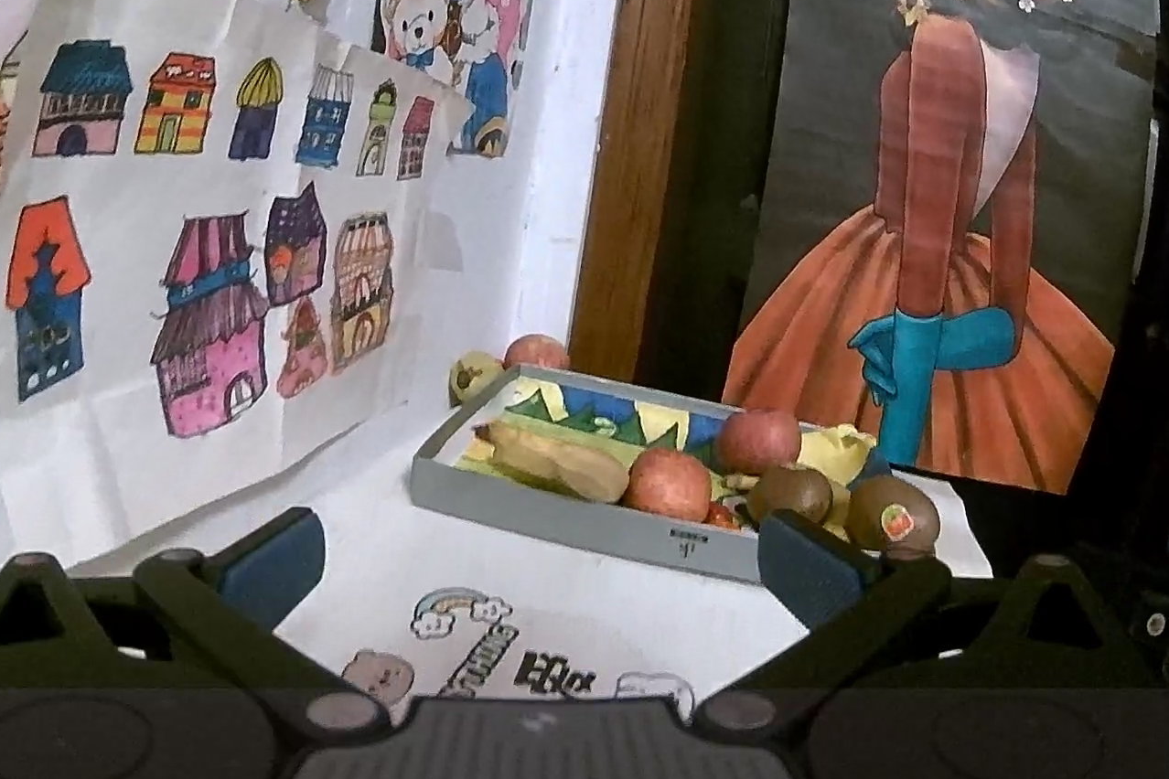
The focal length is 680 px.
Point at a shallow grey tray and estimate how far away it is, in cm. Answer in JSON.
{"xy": [582, 526], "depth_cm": 41.6}
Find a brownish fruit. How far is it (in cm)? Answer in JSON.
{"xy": [474, 377], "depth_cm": 62.2}
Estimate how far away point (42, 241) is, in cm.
21.4
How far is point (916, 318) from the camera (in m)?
0.830
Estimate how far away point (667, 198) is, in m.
0.707
